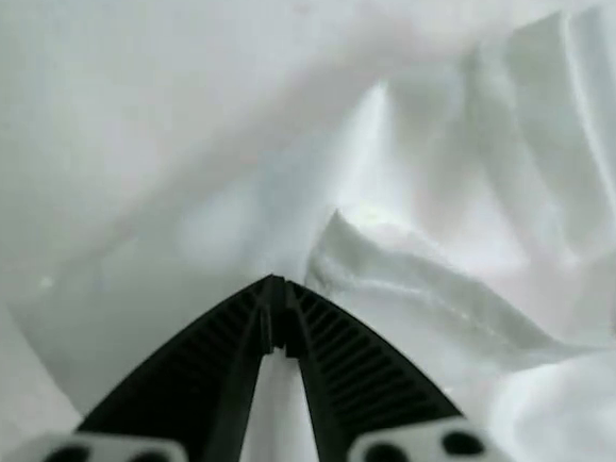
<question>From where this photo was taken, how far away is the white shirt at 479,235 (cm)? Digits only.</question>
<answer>14.7</answer>
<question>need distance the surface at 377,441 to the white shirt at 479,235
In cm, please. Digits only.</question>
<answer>8.7</answer>
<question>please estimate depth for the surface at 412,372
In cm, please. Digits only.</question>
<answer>9.9</answer>
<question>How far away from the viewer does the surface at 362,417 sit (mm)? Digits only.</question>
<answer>87</answer>
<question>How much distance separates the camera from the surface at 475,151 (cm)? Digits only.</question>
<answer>14.2</answer>
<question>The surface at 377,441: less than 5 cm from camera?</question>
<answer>No.</answer>
